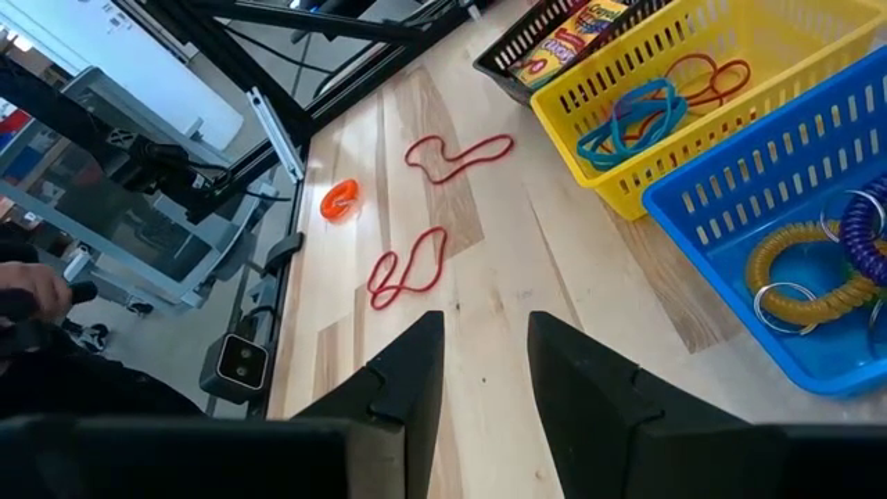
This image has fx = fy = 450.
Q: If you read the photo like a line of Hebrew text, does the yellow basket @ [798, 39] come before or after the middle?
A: before
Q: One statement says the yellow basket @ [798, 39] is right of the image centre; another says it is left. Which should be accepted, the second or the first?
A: the first
